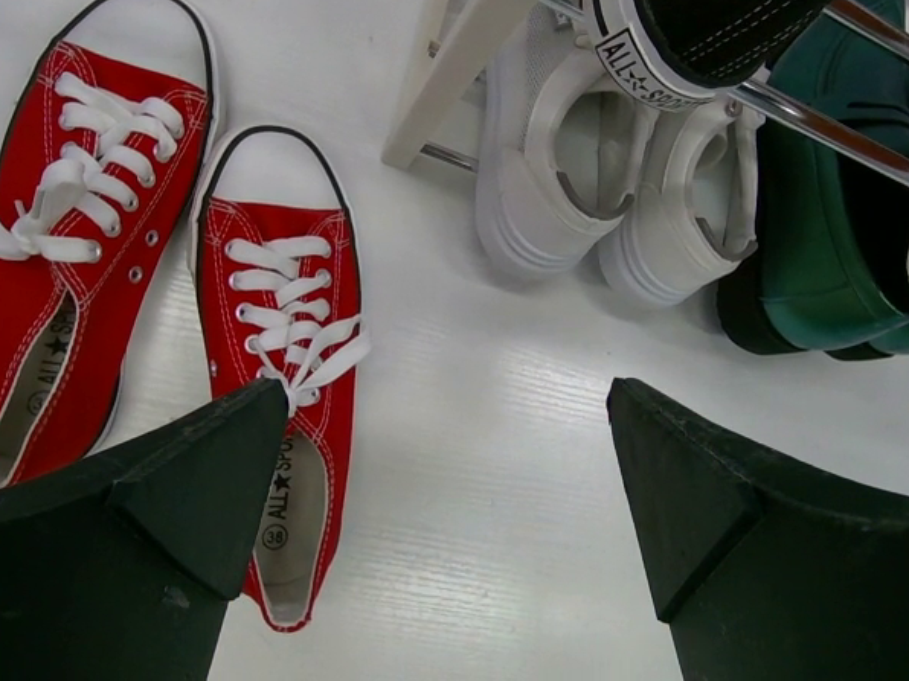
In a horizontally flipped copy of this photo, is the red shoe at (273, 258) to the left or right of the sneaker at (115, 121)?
Left
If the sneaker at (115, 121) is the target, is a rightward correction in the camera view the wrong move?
Yes
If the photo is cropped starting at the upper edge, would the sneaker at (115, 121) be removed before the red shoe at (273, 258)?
Yes
